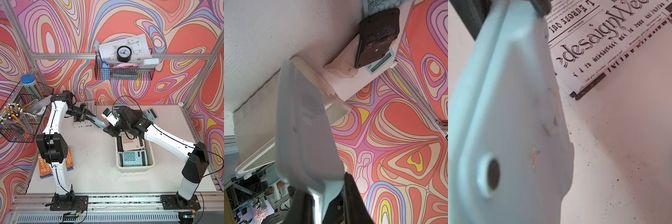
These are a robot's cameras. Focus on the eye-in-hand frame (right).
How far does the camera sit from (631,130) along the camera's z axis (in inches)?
15.58

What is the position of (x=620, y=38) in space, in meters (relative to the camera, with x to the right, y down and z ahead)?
(0.080, -0.098, 0.400)

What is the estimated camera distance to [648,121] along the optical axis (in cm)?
40.7

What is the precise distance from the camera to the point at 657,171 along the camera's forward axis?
0.379 meters

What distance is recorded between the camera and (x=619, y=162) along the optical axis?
37.3cm

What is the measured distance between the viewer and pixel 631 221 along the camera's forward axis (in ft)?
1.138

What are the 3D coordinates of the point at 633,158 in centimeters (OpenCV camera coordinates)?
(9.1, 5.5, 38.0)

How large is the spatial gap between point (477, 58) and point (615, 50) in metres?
0.320

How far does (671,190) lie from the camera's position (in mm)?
373

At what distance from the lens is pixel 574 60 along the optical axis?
0.370m

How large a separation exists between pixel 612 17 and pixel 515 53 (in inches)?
13.38

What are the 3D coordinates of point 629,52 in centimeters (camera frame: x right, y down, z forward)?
(10.2, -8.8, 44.5)

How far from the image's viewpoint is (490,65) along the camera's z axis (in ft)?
0.307

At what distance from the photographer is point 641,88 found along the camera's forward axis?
426mm

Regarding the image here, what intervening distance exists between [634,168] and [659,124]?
74 mm

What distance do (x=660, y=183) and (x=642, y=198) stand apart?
32mm

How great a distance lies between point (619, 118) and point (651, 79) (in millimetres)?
83
